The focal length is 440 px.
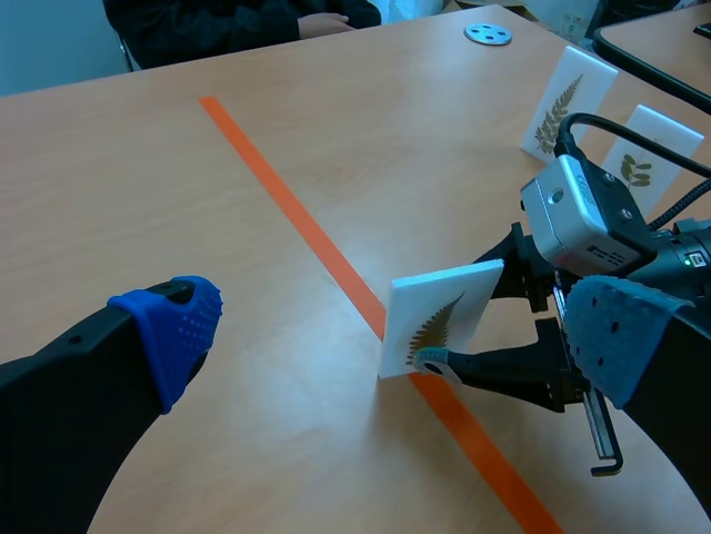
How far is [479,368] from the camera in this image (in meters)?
0.235

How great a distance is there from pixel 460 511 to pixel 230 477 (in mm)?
139

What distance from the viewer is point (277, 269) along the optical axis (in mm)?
360

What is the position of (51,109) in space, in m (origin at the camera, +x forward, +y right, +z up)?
(0.475, -0.338, 0.183)

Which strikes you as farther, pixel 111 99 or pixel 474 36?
pixel 474 36

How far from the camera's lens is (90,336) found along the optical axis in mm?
75

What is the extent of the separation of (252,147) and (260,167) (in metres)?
0.035

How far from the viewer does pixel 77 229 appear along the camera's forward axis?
0.371 m

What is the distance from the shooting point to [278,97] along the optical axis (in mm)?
525

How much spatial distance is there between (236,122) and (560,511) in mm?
463

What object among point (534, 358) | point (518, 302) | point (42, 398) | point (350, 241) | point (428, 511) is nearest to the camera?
point (42, 398)

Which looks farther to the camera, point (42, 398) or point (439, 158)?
point (439, 158)

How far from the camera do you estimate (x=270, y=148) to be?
1.512 ft

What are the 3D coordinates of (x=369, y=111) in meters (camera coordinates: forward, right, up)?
(0.522, 0.012, 0.197)

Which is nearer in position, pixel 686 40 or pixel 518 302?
pixel 518 302

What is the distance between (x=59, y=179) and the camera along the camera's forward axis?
40.7 cm

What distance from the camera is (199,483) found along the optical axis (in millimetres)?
257

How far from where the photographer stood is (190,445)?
270 mm

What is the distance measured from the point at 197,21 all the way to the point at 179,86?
310mm

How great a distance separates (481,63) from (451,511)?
1.932ft

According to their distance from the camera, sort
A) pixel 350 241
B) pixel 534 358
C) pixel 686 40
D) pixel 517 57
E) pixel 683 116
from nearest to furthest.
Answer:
pixel 534 358, pixel 350 241, pixel 683 116, pixel 517 57, pixel 686 40

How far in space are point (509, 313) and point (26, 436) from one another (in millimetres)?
336

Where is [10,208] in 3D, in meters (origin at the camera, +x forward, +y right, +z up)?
(0.379, -0.306, 0.059)
